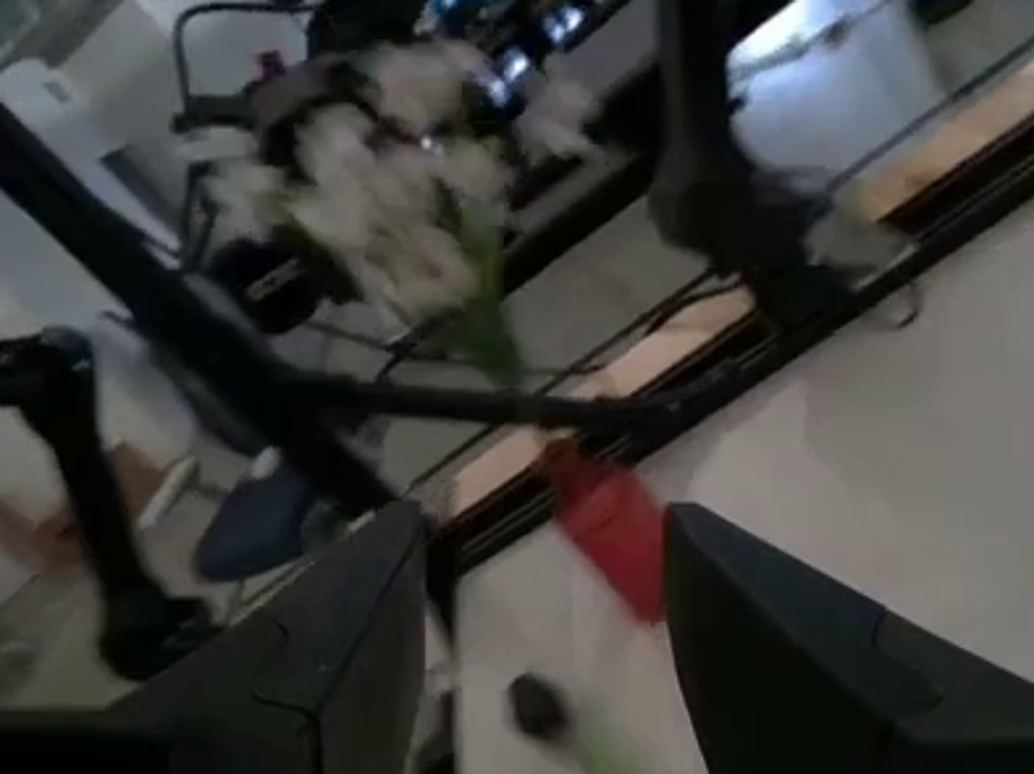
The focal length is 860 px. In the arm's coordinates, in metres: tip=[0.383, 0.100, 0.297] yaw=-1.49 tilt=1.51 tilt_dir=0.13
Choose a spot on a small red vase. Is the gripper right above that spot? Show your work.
Small red vase: pixel (618, 536)
Going straight down, the gripper lands: below the image
Error right in the image ≈ -0.093 m
Error up in the image ≈ 0.332 m
Image right, in the arm's axes = (cos(yaw), sin(yaw)) = (cos(-1.49), sin(-1.49)) = (0.081, -0.997)
Image up, in the arm's axes = (-sin(yaw), cos(yaw)) = (0.997, 0.081)
Move = error right · image right + error up · image up = -0.093 · (0.081, -0.997) + 0.332 · (0.997, 0.081) = (0.323, 0.120) m
Target = tip + move = (0.383, 0.100) + (0.323, 0.120) = (0.706, 0.220) m
Length of the move = √(0.323² + 0.120²) = 0.345 m
Lined up (within 0.02 m)? 0.345 ≥ 0.02, so no
